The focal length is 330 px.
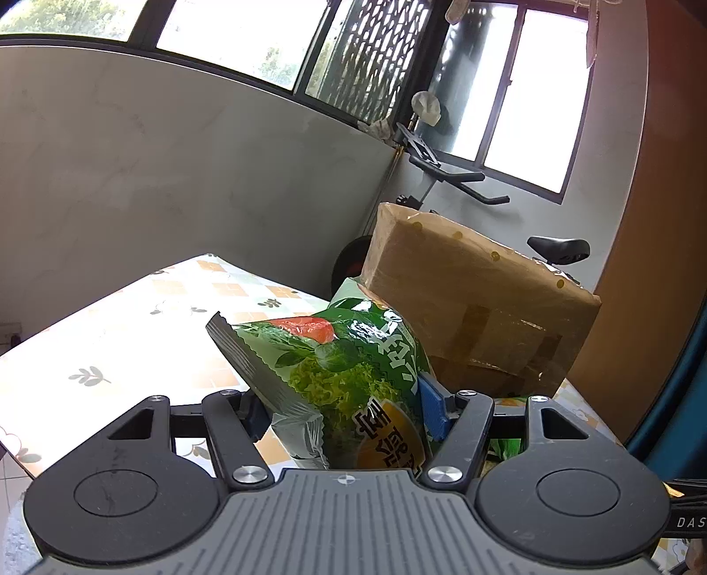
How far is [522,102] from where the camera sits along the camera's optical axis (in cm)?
139.2

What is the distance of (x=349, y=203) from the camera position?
5.524 ft

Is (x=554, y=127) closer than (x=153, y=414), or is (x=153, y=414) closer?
(x=153, y=414)

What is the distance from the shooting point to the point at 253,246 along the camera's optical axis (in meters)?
1.398

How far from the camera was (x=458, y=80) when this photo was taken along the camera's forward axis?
5.410ft

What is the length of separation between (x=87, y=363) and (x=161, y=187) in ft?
3.074

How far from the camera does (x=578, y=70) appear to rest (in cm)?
112.3

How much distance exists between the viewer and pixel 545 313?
338 millimetres

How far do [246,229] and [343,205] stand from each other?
55.2cm

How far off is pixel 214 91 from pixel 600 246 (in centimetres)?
161.4

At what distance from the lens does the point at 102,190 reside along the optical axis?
2.743 feet

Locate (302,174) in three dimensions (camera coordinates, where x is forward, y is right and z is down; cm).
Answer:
(139.9, -21.9, -55.3)

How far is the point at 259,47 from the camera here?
109.6cm

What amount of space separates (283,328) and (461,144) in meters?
1.908

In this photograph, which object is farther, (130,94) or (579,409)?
(130,94)

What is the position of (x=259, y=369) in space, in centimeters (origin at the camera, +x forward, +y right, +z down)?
(10.3, -2.9, 2.3)

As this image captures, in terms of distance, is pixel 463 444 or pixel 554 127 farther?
pixel 554 127
